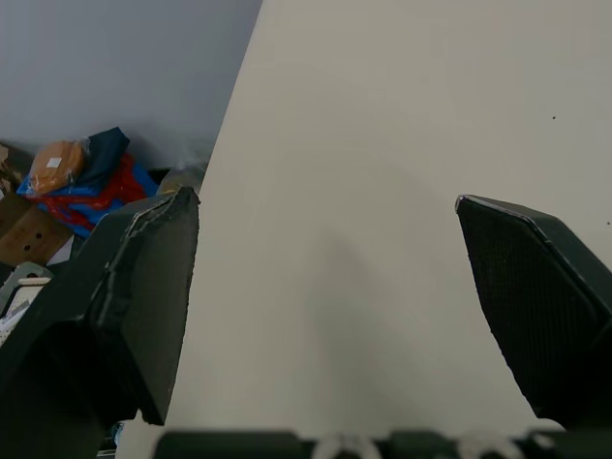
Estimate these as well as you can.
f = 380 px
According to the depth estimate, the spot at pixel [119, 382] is 6.0 centimeters from the camera.
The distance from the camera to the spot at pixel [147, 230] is 6.8 centimeters.
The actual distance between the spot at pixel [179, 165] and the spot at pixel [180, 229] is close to 100.5 centimeters.
